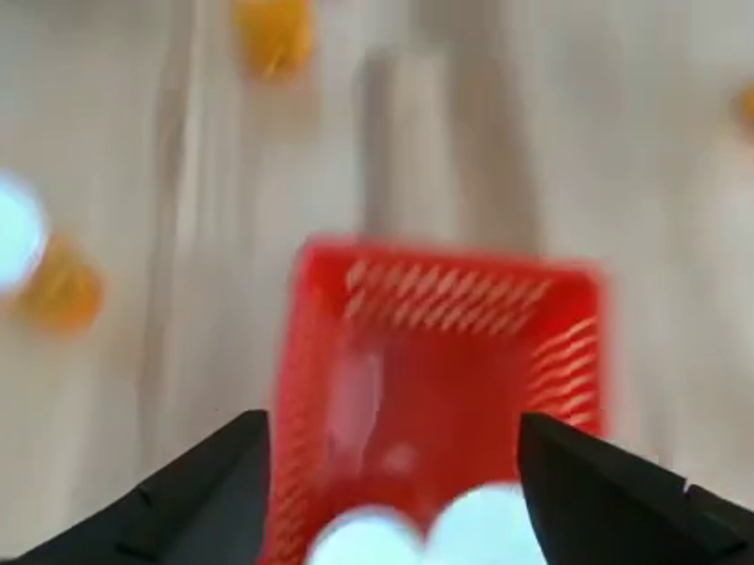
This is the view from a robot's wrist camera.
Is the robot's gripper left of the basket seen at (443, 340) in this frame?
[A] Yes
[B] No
[A] Yes
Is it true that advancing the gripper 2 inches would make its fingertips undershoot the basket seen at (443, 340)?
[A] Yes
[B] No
[A] Yes
